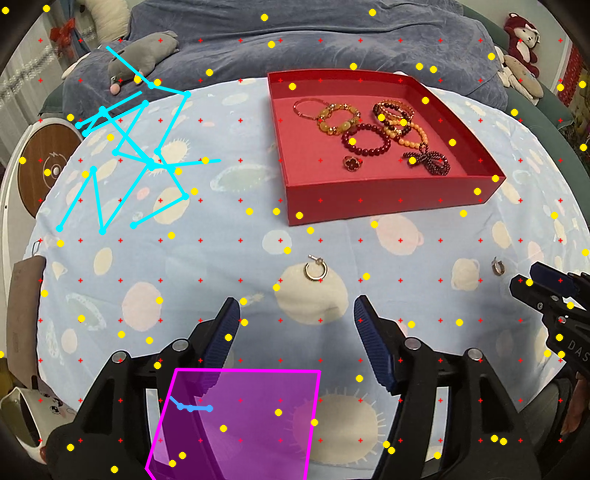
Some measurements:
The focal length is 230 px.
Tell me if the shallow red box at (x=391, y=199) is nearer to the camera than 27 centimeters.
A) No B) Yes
B
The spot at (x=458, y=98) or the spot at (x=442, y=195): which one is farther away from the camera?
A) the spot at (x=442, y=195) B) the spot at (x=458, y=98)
B
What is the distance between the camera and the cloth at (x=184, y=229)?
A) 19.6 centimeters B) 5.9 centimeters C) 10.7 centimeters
A
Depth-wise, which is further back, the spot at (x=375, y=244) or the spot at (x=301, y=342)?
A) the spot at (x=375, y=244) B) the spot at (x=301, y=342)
A
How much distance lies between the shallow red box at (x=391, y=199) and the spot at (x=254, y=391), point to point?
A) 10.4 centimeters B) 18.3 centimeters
B
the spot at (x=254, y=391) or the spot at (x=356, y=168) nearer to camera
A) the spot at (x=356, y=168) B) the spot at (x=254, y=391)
B
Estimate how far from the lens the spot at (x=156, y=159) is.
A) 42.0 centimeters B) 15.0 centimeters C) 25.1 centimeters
C
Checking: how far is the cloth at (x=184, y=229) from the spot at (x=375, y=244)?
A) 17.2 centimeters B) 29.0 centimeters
A
